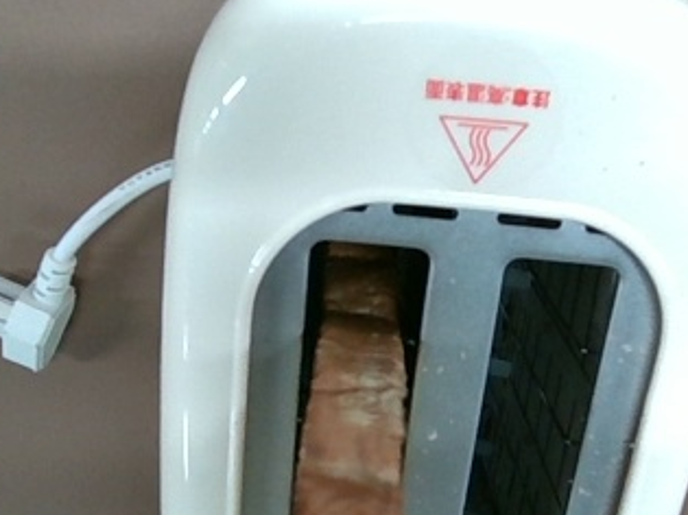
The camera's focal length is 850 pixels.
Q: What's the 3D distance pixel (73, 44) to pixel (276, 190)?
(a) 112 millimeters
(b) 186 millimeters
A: b
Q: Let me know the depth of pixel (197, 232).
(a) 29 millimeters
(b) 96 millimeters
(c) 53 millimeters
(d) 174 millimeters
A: d
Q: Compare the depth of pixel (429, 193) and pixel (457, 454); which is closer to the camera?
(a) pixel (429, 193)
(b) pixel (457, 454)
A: a
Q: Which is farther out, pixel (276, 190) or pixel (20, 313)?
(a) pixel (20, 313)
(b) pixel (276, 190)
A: a
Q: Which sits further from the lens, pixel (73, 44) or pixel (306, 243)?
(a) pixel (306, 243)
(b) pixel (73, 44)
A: b
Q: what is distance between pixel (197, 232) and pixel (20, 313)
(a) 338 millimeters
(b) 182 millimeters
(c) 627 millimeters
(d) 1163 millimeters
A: b
